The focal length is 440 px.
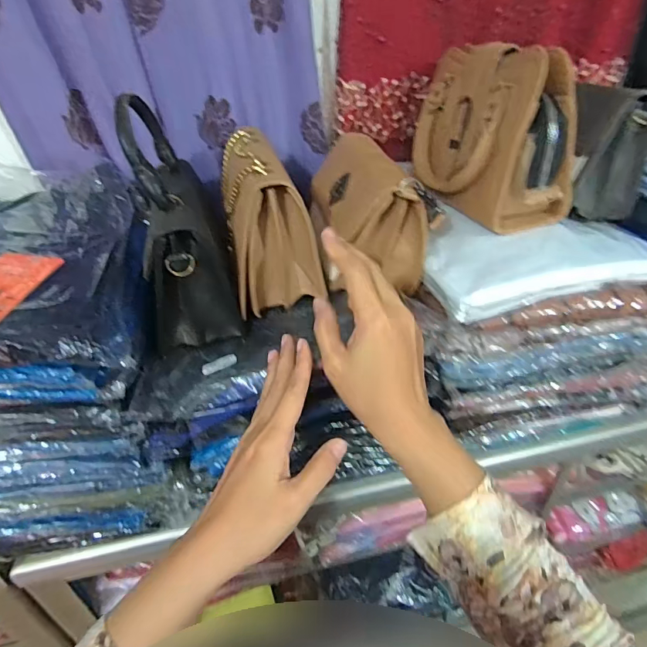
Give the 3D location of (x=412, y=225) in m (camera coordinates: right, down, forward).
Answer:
(0.092, -0.098, 0.458)

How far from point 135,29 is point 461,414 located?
0.565 m

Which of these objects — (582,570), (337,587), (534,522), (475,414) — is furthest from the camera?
(582,570)

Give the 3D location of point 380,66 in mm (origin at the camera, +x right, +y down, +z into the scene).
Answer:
(74, -333, 597)

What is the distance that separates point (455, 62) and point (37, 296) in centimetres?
51.2

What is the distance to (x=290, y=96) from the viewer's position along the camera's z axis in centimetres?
58.6

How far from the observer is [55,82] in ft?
1.722

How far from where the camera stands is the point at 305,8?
0.526m

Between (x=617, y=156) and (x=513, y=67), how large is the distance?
147mm

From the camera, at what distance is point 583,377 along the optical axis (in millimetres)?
517

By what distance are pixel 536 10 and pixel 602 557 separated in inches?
43.13

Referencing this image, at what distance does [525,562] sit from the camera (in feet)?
0.963

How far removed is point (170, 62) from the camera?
529mm

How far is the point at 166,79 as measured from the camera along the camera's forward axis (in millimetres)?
535

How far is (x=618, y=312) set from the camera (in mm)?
428

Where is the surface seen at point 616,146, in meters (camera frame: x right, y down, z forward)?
(0.300, -0.179, 0.461)

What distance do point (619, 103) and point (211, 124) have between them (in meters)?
0.457

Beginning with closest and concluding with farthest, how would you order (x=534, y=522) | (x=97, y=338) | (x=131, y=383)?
1. (x=534, y=522)
2. (x=97, y=338)
3. (x=131, y=383)

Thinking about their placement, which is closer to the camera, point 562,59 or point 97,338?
point 97,338

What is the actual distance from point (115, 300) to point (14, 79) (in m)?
0.321

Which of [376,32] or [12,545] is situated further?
[376,32]

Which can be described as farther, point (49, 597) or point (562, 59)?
point (49, 597)

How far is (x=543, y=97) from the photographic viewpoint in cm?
42.0
